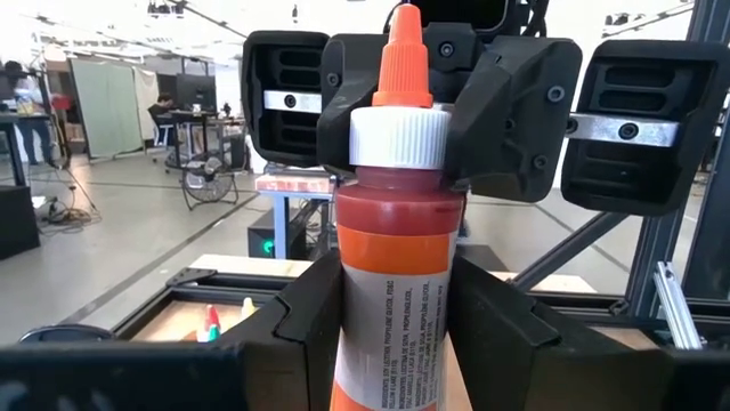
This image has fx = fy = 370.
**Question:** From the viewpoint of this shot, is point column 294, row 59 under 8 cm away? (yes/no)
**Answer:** No

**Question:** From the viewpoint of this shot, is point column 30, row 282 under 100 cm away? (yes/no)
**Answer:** No

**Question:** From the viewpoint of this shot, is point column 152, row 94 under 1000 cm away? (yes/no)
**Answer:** Yes

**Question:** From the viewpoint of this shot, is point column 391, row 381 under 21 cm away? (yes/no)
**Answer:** Yes

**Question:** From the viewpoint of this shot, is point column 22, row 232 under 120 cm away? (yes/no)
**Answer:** No

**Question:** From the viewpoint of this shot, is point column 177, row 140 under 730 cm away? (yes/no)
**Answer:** Yes

